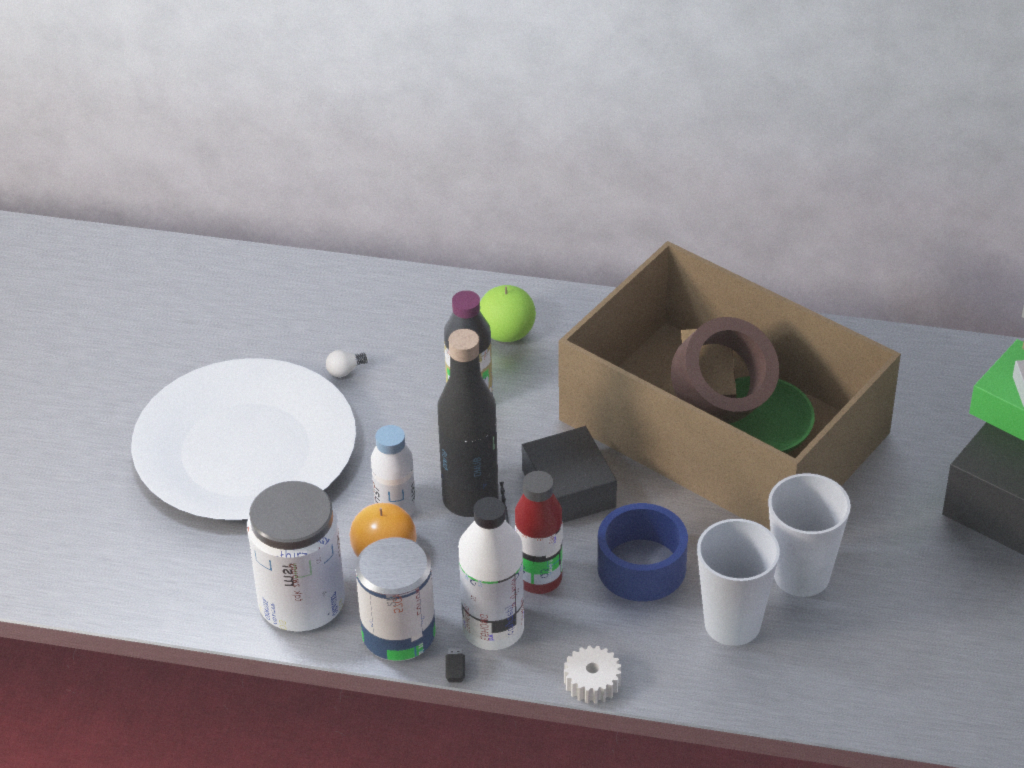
Is the jar seen at column 296, row 556 more distant from the camera than 400 cm? (yes/no)
no
Estimate the distance that separates the jar seen at column 296, row 556 and the bottle seen at column 393, row 469.
18 cm
please estimate depth for the bottle seen at column 393, row 469
245 cm
